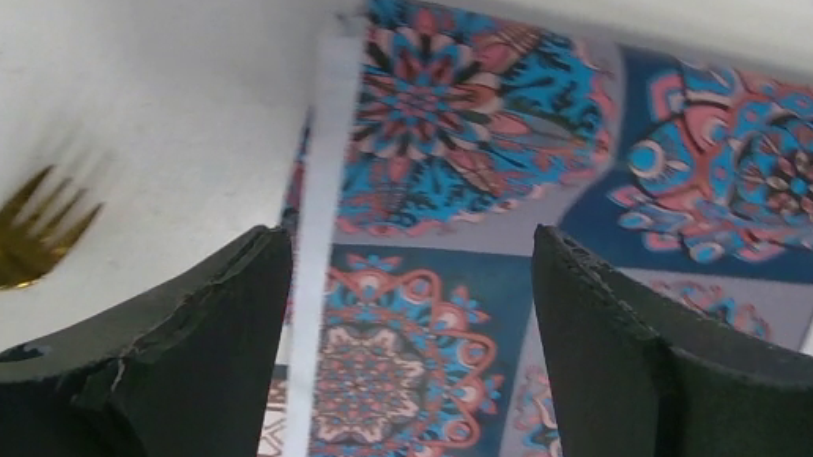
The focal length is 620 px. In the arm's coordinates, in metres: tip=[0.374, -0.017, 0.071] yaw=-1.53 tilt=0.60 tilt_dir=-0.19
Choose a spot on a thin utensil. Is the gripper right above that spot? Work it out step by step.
Thin utensil: pixel (25, 238)
Where the gripper would land: (390, 190)
Gap right in the image ≈ -0.114 m
Gap up in the image ≈ -0.018 m
Image right, in the arm's axes = (cos(yaw), sin(yaw)) = (cos(-1.53), sin(-1.53)) = (0.041, -0.999)
Image up, in the arm's axes = (-sin(yaw), cos(yaw)) = (0.999, 0.041)
Move = gap right × image right + gap up × image up = -0.114 × (0.041, -0.999) + (-0.018) × (0.999, 0.041) = (-0.023, 0.113) m
Target = tip + move = (0.374, -0.017) + (-0.023, 0.113) = (0.351, 0.096) m
Distance to move = √((-0.023)² + 0.113²) = 0.115 m
Lined up (within 0.02 m)? 0.115 ≥ 0.02, so no
